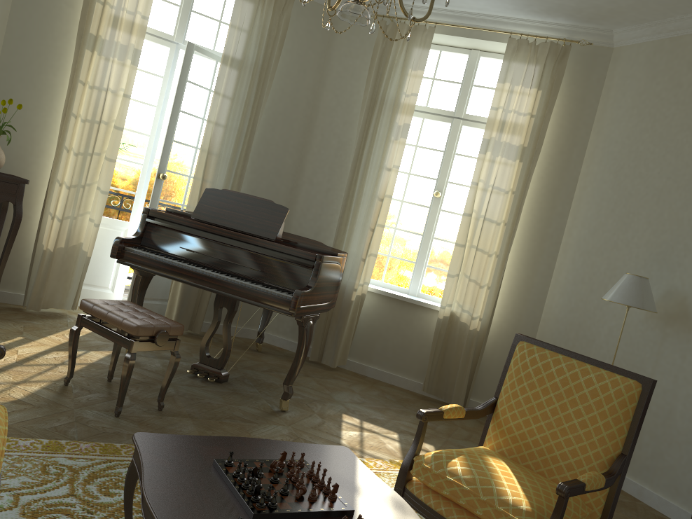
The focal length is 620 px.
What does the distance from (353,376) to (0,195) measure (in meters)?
3.43

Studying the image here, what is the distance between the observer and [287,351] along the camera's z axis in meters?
6.34

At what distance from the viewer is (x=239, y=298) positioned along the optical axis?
4192 mm

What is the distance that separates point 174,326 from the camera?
3746mm

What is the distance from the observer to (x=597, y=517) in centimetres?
254

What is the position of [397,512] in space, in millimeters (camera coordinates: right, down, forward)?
(175, 859, 2115)

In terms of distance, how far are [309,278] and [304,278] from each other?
1.4 inches

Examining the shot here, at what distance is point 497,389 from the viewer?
3013 mm

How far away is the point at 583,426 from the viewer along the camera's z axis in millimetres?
2643

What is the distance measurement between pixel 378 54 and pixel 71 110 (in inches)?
112

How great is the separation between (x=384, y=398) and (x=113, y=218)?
312cm

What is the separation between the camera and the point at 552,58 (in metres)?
5.50

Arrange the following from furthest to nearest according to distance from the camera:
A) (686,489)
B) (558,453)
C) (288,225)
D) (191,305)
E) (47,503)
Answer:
(288,225) → (191,305) → (686,489) → (558,453) → (47,503)

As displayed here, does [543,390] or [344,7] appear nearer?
[344,7]

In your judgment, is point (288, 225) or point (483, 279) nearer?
point (483, 279)

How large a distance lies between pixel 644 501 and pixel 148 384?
359 centimetres

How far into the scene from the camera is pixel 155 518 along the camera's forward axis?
1.71 metres

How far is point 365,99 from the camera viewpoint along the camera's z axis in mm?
6033

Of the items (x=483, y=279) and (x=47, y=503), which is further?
(x=483, y=279)

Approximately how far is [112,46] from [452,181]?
3.38m

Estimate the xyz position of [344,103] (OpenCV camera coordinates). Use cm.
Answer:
(-1, -158, 628)

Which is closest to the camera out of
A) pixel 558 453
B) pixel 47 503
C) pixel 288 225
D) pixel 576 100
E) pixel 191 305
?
pixel 47 503

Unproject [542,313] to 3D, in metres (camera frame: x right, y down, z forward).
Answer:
(1.78, 0.49, 5.64)
